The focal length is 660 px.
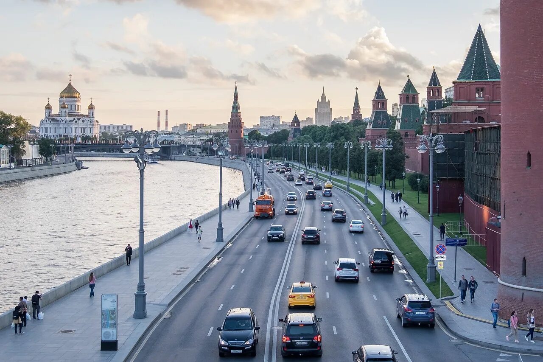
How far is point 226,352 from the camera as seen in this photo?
70.6 feet

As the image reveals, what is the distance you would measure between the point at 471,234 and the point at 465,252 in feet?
14.2

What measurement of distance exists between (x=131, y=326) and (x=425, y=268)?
18.2 meters

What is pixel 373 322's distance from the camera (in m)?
26.0

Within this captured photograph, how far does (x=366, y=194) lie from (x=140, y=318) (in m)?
53.8

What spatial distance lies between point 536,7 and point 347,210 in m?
47.3

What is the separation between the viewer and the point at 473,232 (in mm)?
47031

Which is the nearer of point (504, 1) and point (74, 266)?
point (504, 1)

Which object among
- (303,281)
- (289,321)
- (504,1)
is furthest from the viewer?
(303,281)

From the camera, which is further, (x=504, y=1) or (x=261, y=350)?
(x=504, y=1)

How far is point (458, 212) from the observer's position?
61781 millimetres

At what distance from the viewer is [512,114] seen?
2652cm

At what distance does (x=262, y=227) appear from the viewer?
57.7m

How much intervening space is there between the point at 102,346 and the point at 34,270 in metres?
28.6

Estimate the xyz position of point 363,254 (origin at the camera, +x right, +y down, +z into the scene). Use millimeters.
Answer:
(6007, 4778, 43188)

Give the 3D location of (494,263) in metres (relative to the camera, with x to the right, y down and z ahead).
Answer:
(11.65, 4.31, 34.59)

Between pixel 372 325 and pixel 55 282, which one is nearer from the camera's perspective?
pixel 372 325

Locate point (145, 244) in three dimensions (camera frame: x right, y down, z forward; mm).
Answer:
(-8384, 4242, 44219)

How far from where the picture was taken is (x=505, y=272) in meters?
26.9

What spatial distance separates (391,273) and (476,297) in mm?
7178

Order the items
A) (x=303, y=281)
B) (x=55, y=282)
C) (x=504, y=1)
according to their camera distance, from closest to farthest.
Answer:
(x=504, y=1) < (x=303, y=281) < (x=55, y=282)

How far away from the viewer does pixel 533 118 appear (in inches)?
1005

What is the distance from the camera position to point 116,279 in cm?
3509
